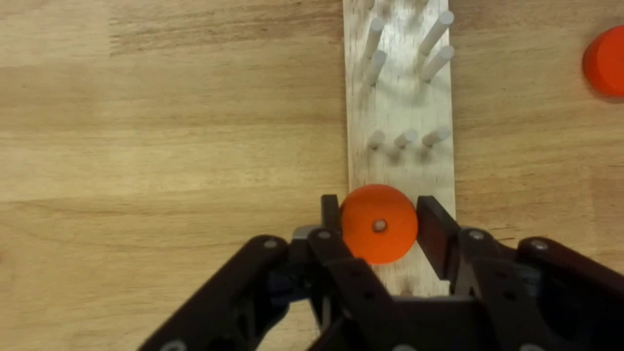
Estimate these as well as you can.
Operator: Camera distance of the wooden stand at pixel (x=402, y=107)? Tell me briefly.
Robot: Measured from the camera, the wooden stand at pixel (x=402, y=107) is 18.7 cm away.
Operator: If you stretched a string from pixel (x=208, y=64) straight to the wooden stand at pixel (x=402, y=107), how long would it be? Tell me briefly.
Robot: Going straight from pixel (x=208, y=64) to the wooden stand at pixel (x=402, y=107) covers 11.0 cm.
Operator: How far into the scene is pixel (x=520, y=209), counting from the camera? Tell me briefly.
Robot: The distance from the camera to pixel (x=520, y=209) is 19.9 cm.
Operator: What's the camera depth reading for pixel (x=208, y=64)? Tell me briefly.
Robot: Pixel (x=208, y=64) has a depth from the camera of 20.1 cm.
